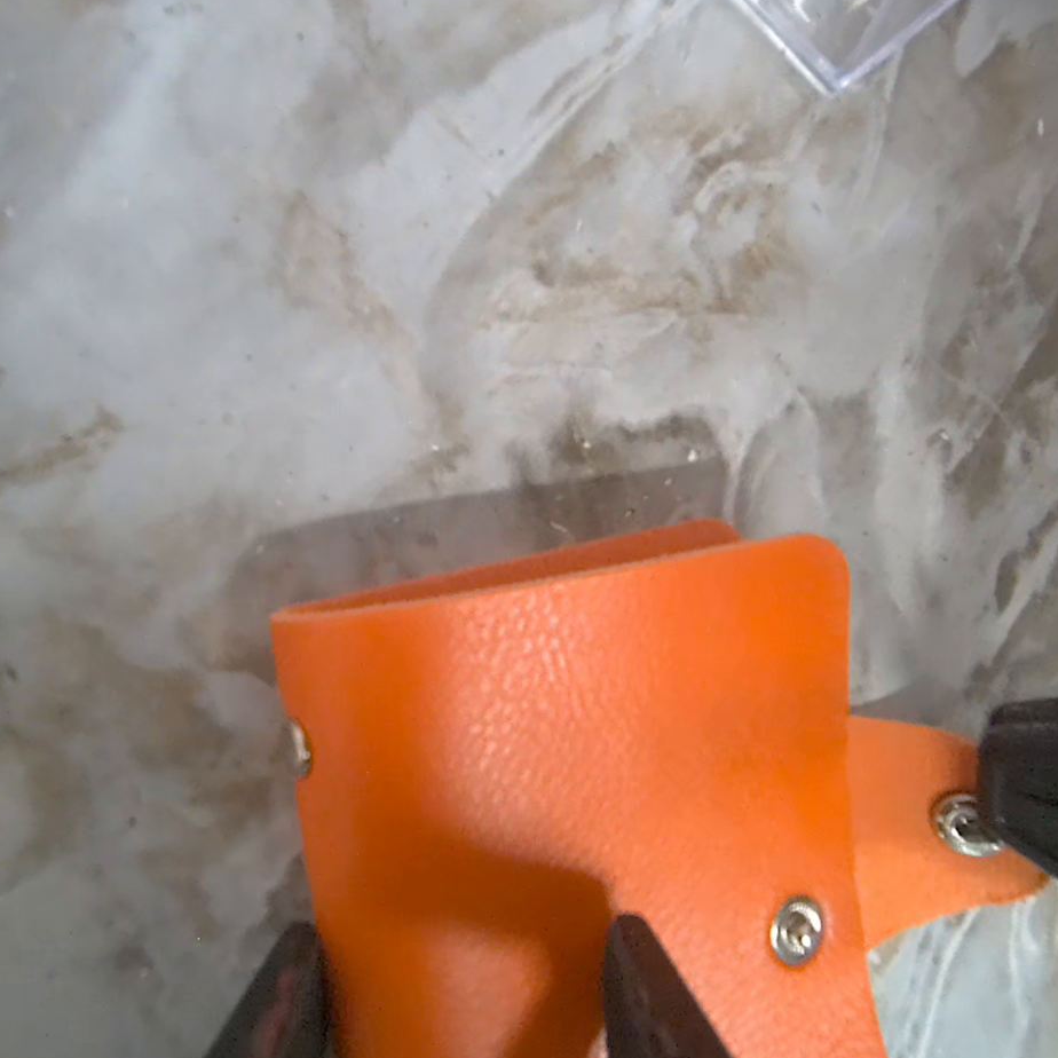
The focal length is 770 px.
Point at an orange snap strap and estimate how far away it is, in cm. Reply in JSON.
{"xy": [913, 821], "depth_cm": 11.4}
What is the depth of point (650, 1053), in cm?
7.2
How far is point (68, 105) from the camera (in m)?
0.089
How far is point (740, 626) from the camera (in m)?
0.092
